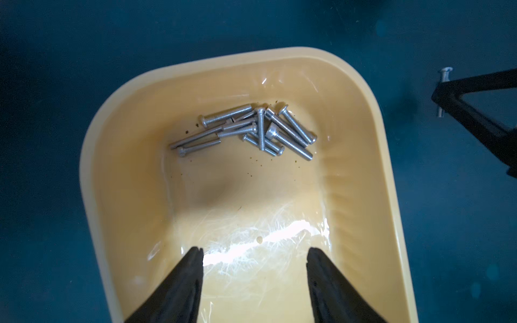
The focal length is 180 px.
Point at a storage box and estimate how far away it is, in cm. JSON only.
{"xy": [120, 172], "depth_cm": 10.2}
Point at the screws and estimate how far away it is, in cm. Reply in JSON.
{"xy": [253, 129], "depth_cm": 14.9}
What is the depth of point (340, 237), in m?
0.16
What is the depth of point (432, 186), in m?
0.18
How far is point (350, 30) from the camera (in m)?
0.17
